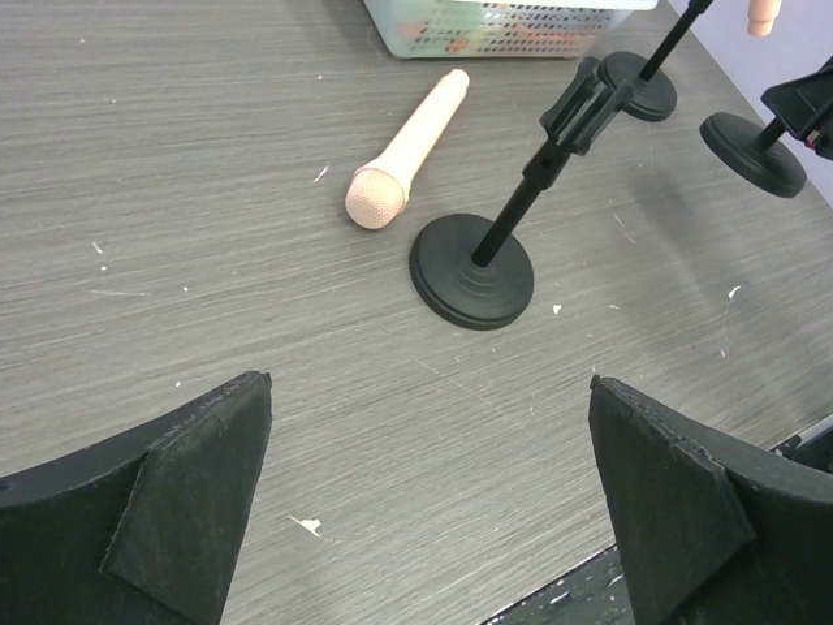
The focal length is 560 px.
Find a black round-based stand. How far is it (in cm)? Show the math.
Pixel: (747, 146)
Edges: (710, 116), (804, 179)
Size in pixels = √((804 - 710)² + (179 - 116)²) = 113 px
True size ≈ 11.1 cm
Depth = focal length · true size / size in pixels = 560 · 11.1 / 113 = 55.0 cm
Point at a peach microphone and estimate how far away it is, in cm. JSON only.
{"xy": [383, 176], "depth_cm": 45.3}
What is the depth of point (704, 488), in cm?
8.5
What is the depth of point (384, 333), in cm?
44.1
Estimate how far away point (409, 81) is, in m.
0.590
